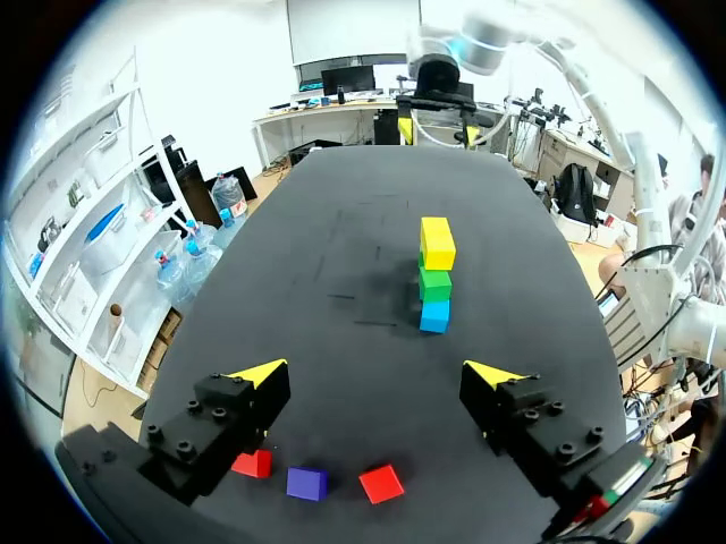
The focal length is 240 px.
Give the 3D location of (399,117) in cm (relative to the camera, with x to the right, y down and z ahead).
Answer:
(4.0, -24.9, 31.1)

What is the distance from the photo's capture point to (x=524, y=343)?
24.8cm

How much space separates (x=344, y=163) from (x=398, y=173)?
0.590 ft

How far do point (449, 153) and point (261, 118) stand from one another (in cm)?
254.2

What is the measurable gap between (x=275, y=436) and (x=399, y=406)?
13.8 cm

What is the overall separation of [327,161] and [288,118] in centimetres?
304.6

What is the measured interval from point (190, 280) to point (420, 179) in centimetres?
116.3

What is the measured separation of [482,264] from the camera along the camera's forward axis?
341mm

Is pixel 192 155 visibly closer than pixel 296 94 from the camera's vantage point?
Yes

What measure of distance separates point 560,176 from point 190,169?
2.77 m

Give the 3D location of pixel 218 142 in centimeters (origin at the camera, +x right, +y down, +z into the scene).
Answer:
(-162.4, -140.8, 180.6)

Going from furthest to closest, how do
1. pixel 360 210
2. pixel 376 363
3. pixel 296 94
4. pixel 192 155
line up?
pixel 296 94 > pixel 192 155 > pixel 360 210 > pixel 376 363

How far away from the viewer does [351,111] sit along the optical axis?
260.3cm

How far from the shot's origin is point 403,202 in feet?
1.53

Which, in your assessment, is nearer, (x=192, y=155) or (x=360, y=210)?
(x=360, y=210)

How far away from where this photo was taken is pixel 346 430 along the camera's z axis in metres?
0.20

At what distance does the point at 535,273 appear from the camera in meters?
0.32

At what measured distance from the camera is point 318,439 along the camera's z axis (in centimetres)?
19.5

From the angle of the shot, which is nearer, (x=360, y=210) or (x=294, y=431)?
(x=294, y=431)

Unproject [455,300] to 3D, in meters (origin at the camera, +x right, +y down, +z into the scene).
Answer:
(0.107, 0.032, 0.301)

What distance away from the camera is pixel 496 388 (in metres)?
0.07

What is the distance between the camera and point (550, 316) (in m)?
0.27

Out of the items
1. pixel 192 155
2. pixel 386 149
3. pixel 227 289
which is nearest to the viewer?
pixel 227 289
